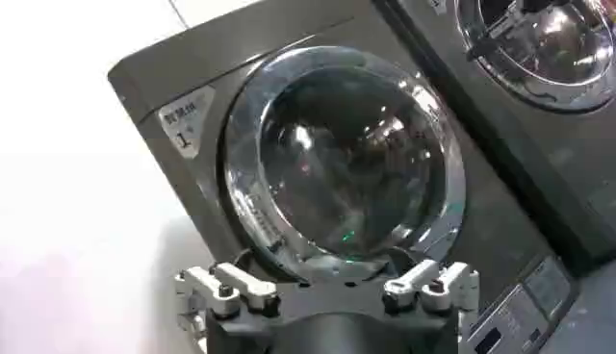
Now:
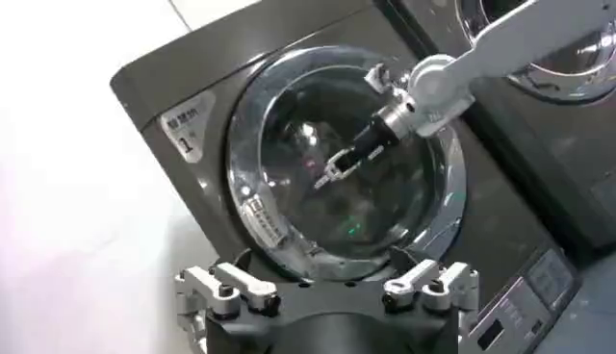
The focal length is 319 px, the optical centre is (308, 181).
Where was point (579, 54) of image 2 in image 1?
[576, 66]
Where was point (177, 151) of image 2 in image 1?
[174, 146]
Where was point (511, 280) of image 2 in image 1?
[508, 288]
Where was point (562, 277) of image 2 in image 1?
[560, 285]
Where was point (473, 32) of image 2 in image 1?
[472, 41]
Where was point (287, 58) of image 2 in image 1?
[287, 56]
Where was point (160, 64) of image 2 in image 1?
[159, 59]
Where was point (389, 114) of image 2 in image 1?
moved
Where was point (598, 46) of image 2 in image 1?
[593, 59]
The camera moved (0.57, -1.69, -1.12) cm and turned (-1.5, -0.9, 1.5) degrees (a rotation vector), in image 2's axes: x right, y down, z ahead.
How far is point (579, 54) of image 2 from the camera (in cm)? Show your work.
Same point in image 1: (576, 66)
Lens distortion: small
Corrected for the turn = (576, 66) rotated by (1.5, 0.9, -1.5) degrees = (584, 48)
Shift in y = 48 - 54 = -6 px, too small to triangulate
Depth by eye ≈ 93.7 cm
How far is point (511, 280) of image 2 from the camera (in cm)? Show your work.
Same point in image 1: (508, 288)
Lens distortion: small
Corrected for the turn = (508, 288) rotated by (1.5, 0.9, -1.5) degrees = (516, 274)
Shift in y = 274 - 280 = -6 px, too small to triangulate
Depth by eye ≈ 69.6 cm
